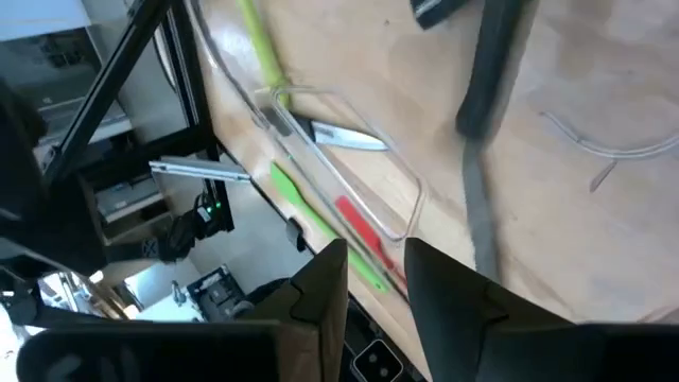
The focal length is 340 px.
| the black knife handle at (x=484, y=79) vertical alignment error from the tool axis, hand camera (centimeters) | up 4.8 |
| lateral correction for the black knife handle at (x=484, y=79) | right |
